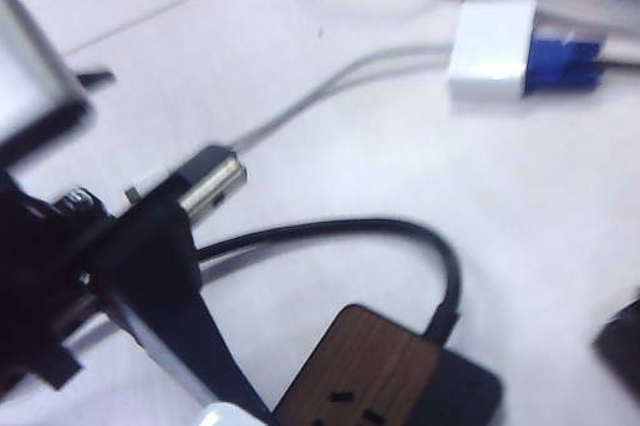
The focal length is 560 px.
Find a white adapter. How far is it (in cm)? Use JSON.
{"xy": [489, 55], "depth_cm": 30.1}
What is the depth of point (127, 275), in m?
0.160
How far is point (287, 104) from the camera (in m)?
0.332
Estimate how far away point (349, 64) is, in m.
0.336
